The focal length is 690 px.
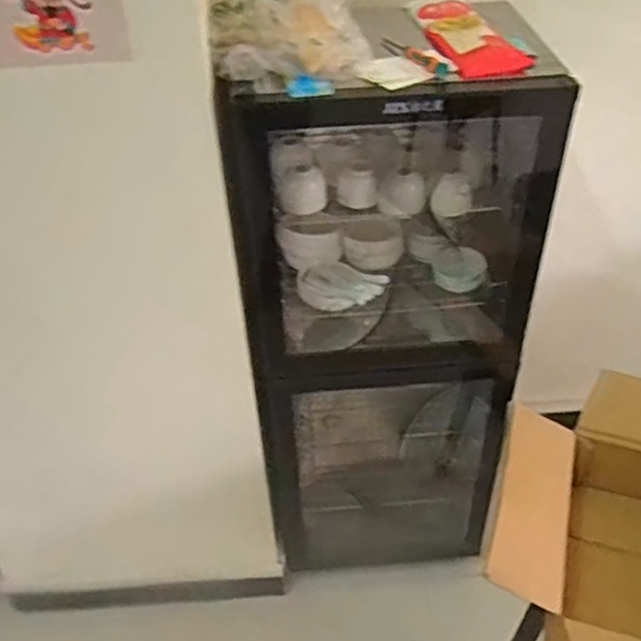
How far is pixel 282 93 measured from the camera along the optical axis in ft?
2.879

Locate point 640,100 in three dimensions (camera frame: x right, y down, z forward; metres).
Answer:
(0.714, -0.491, 1.516)

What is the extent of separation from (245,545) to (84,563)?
0.382m

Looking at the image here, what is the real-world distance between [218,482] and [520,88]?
3.973 ft

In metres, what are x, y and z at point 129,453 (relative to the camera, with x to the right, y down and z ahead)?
(-0.459, 0.318, 1.689)

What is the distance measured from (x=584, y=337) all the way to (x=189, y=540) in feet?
3.642

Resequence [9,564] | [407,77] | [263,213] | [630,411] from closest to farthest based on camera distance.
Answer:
[407,77] < [263,213] < [630,411] < [9,564]

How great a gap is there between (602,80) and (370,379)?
0.892 metres

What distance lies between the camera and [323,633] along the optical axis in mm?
1674

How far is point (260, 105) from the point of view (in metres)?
0.885

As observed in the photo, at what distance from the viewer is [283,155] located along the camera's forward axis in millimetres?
1160

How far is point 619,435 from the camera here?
3.992 ft

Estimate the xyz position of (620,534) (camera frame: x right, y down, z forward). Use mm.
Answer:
(516, 366, 1211)

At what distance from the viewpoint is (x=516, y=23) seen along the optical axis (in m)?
1.038

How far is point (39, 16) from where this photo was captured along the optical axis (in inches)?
30.98

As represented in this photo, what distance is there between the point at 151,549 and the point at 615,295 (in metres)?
1.294

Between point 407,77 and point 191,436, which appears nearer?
point 407,77

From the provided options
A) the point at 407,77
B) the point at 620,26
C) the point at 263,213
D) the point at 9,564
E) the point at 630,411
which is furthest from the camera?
the point at 9,564

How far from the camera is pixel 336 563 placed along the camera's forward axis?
5.550ft

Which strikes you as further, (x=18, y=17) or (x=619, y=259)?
(x=619, y=259)

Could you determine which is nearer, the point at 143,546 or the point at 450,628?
the point at 450,628

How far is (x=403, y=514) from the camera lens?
5.396 feet

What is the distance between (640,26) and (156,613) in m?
1.742
